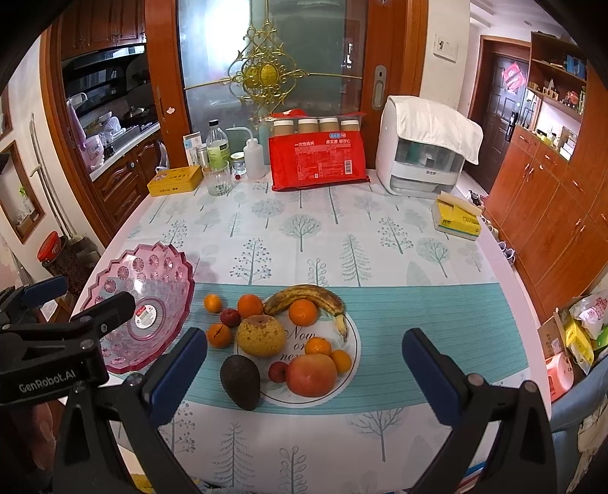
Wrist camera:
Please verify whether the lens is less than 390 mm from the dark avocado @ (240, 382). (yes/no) yes
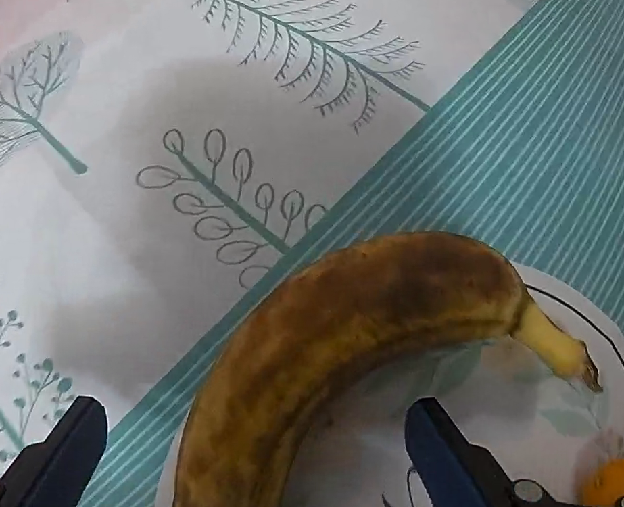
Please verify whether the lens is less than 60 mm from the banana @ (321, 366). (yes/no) no
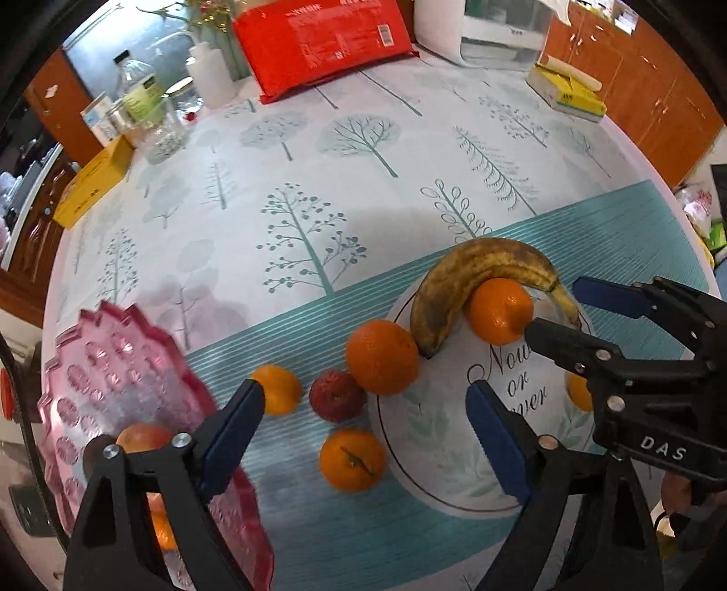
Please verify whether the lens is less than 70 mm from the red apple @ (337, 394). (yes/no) no
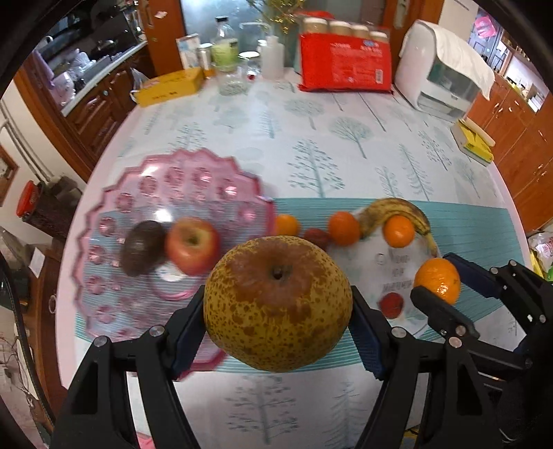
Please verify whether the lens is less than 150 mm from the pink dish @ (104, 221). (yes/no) no
